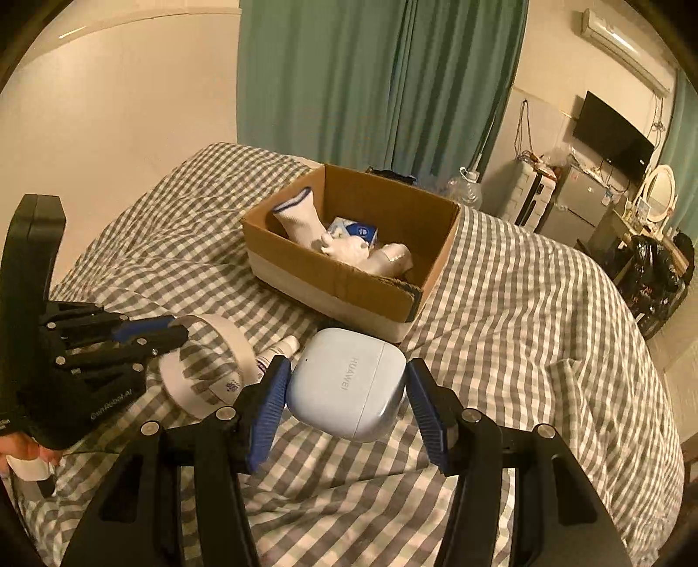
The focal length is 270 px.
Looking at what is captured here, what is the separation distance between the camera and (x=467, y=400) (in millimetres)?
220

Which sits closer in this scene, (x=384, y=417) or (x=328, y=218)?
(x=384, y=417)

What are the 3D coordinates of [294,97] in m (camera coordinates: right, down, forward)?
(-0.255, -0.922, 0.999)

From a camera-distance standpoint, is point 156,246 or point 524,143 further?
point 524,143

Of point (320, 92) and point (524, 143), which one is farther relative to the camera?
point (524, 143)

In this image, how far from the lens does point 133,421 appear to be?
0.156 metres

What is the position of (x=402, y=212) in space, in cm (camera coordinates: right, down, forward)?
(8.0, -12.2, 38.5)

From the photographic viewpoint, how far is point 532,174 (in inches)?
51.86

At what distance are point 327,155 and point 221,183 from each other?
1238 millimetres

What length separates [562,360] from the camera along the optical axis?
0.809 ft

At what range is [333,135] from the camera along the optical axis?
146.3 centimetres

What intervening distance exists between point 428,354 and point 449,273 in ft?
0.522

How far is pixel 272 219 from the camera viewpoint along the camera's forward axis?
33.3 centimetres

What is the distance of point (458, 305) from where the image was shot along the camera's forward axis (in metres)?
0.359

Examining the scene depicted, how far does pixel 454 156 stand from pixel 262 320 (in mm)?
2237

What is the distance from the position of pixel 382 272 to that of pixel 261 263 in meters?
0.155

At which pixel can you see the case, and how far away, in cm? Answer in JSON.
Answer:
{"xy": [349, 384], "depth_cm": 10.2}

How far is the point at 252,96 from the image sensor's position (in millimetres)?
790
